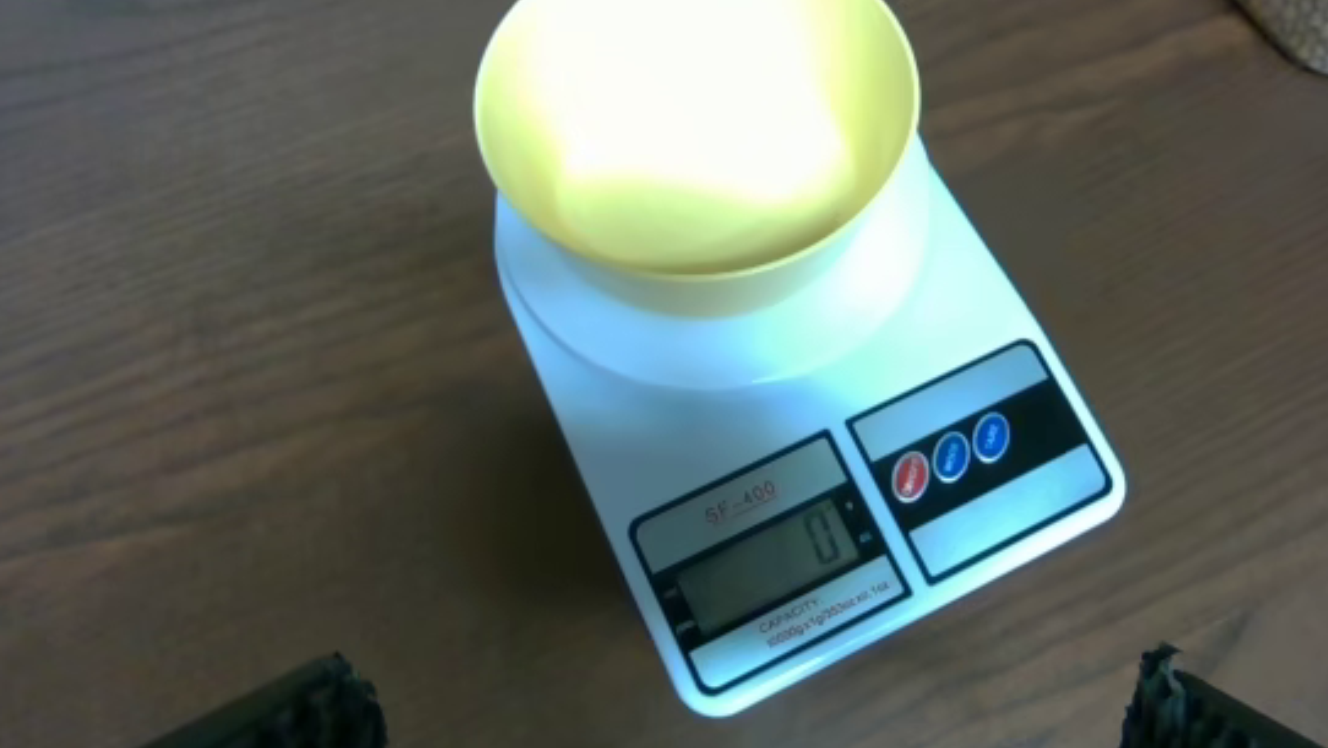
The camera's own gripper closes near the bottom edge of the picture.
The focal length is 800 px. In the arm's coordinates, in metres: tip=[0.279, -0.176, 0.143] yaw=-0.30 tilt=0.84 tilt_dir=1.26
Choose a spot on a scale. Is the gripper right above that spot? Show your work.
Scale: pixel (986, 285)
Where the gripper would land: (750, 741)
Offset right in the picture ≈ 0.077 m
Offset up in the picture ≈ 0.140 m
Picture right, in the arm's axes = (cos(yaw), sin(yaw)) = (cos(-0.30), sin(-0.30)) = (0.955, -0.296)
Picture up, in the arm's axes = (-sin(yaw), cos(yaw)) = (0.296, 0.955)
Move = offset right × picture right + offset up × picture up = 0.077 × (0.955, -0.296) + 0.140 × (0.296, 0.955) = (0.115, 0.111) m
Target = tip + move = (0.279, -0.176) + (0.115, 0.111) = (0.394, -0.065) m
Distance to move = √(0.115² + 0.111²) = 0.160 m
Lined up (within 0.02 m)? 0.160 ≥ 0.02, so no
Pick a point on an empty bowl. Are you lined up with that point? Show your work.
Empty bowl: pixel (699, 116)
Where the gripper would land: (750, 741)
Offset right in the picture ≈ -0.018 m
Offset up in the picture ≈ 0.186 m
Picture right, in the arm's axes = (cos(yaw), sin(yaw)) = (cos(-0.30), sin(-0.30)) = (0.955, -0.296)
Picture up, in the arm's axes = (-sin(yaw), cos(yaw)) = (0.296, 0.955)
Move = offset right × picture right + offset up × picture up = -0.018 × (0.955, -0.296) + 0.186 × (0.296, 0.955) = (0.038, 0.183) m
Target = tip + move = (0.279, -0.176) + (0.038, 0.183) = (0.317, 0.007) m
Distance to move = √(0.038² + 0.183²) = 0.187 m
Lined up (within 0.02 m)? 0.187 ≥ 0.02, so no
